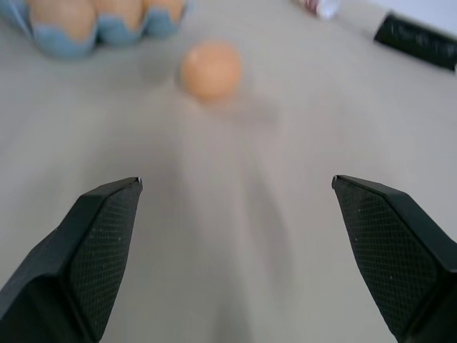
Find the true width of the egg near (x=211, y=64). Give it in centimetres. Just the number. 4.4
